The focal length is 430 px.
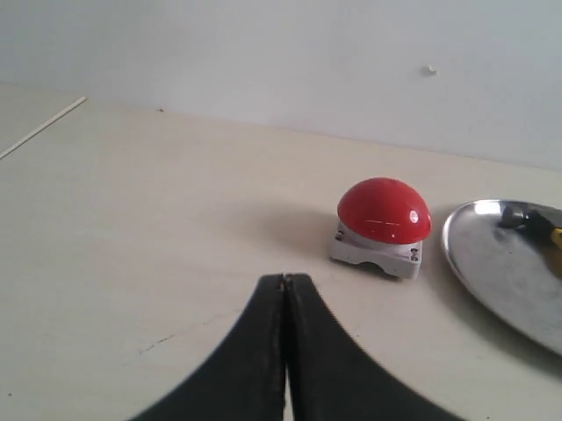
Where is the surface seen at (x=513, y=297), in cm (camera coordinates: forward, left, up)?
(39.6, -21.2, -9.7)

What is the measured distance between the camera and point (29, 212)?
1.411 feet

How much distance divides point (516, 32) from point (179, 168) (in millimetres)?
461

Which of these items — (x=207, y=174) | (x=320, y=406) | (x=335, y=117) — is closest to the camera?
(x=320, y=406)

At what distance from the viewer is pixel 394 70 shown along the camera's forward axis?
0.604m

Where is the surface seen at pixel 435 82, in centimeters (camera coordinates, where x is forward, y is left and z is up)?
(60.9, -21.9, 15.1)

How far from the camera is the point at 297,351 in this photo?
82mm

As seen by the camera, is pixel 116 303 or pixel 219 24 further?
pixel 219 24

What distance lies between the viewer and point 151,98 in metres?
0.670

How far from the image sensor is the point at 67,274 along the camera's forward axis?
36.5cm

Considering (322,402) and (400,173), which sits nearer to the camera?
(322,402)

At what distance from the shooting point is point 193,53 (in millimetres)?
619

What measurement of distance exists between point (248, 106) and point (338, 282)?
1.168ft

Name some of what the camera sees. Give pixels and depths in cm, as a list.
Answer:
- plate (491, 263): 43.5 cm
- red button (384, 211): 35.3 cm

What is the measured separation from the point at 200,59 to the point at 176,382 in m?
0.462

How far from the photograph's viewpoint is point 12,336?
0.310 meters

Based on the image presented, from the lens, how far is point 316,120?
663 millimetres

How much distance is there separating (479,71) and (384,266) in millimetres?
363
